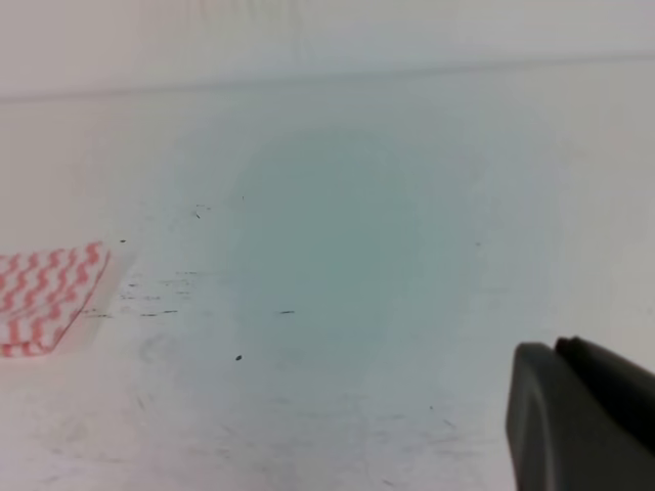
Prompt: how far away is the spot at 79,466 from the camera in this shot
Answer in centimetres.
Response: 28.6 cm

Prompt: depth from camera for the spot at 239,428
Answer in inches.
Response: 11.7 in

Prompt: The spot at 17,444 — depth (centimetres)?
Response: 29.8 cm

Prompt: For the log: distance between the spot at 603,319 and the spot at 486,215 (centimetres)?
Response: 12.2 cm

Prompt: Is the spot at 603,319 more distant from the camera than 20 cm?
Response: yep

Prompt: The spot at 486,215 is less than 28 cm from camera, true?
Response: nope

